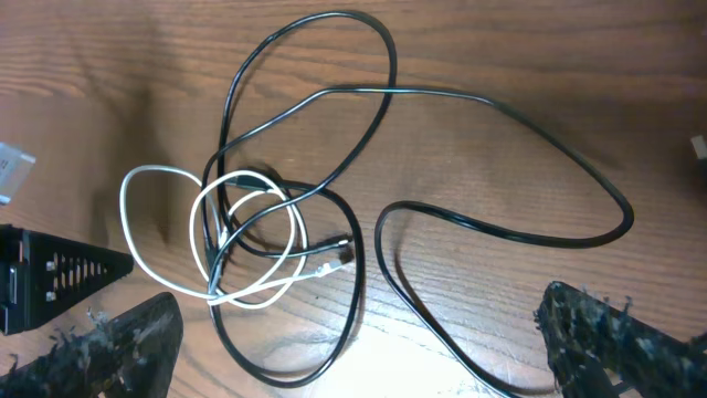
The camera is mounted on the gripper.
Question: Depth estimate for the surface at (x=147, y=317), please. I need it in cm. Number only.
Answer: 8.1

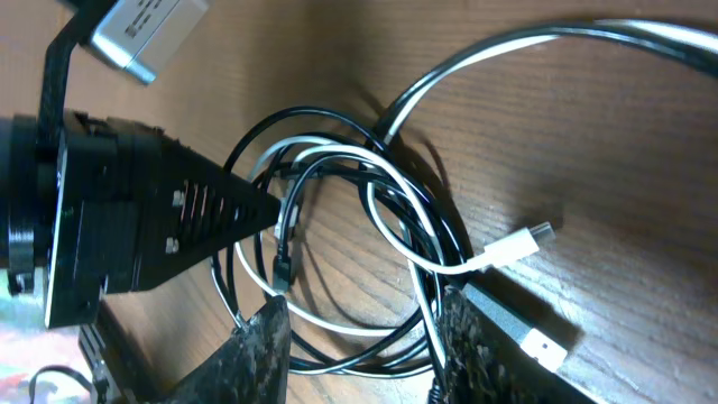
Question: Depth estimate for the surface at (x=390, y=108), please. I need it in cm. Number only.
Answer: 17.2

